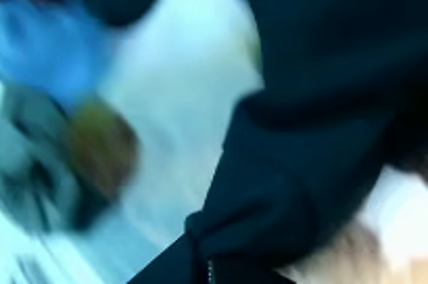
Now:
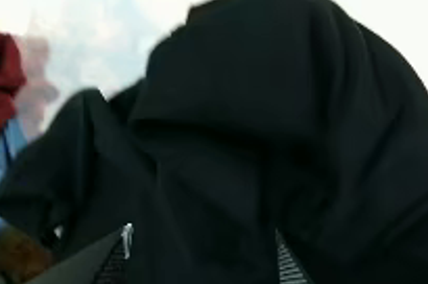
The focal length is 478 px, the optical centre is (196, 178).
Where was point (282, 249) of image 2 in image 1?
on the gripper
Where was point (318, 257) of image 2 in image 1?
on the gripper
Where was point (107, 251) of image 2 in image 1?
on the gripper
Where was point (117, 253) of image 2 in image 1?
on the gripper
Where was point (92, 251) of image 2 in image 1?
on the gripper
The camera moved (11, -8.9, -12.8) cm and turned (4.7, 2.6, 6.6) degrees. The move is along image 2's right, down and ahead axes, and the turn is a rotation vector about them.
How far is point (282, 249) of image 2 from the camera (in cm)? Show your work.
Same point in image 1: it moves with the camera, so can't triangulate
Estimated depth ≈ 18.1 cm
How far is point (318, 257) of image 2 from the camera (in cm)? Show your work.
Same point in image 1: it moves with the camera, so can't triangulate
Estimated depth ≈ 16.6 cm
